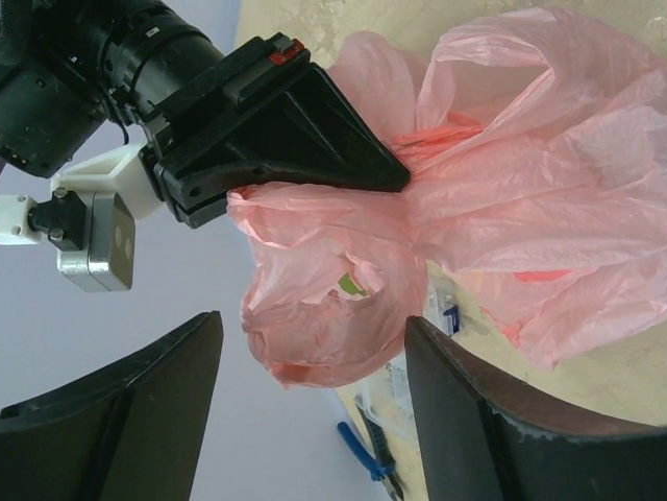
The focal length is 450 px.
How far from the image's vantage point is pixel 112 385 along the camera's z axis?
0.282 ft

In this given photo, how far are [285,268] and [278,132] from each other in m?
0.07

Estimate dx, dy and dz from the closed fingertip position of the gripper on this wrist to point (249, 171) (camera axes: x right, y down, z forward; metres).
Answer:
(-0.033, -0.063, 0.068)

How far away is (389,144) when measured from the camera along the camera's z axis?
243 mm

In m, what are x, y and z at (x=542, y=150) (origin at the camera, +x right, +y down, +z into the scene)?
(0.094, -0.045, 0.200)

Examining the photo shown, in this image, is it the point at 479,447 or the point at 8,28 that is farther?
the point at 8,28

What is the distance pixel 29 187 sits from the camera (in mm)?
720

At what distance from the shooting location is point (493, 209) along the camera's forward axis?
0.21 meters

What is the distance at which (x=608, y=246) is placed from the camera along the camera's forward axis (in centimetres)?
18.2

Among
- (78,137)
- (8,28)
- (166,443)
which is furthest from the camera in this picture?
(78,137)

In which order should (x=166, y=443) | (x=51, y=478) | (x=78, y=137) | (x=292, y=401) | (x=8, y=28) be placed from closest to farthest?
1. (x=51, y=478)
2. (x=166, y=443)
3. (x=8, y=28)
4. (x=78, y=137)
5. (x=292, y=401)

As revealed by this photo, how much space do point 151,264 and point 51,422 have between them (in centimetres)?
77.5

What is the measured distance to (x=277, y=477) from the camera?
0.63m

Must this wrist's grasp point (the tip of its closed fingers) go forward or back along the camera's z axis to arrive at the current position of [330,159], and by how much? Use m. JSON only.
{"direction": "forward", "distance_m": 0.076}

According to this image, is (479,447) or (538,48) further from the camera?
(538,48)

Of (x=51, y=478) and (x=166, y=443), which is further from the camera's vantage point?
(x=166, y=443)

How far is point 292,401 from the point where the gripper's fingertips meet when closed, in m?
0.61

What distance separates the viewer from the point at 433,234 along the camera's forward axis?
0.703 ft

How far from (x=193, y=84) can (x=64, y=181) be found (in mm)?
73

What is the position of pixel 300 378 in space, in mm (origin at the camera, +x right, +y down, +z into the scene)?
(-13, 50, 174)

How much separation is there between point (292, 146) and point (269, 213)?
0.04 m

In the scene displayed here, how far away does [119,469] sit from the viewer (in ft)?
0.26

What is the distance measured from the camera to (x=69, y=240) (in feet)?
0.62

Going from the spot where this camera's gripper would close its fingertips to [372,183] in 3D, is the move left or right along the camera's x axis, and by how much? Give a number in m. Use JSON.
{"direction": "right", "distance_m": 0.027}

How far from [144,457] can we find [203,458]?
0.60 m

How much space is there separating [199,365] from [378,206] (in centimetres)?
12.6

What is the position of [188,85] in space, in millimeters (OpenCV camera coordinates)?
(-67, -76, 206)
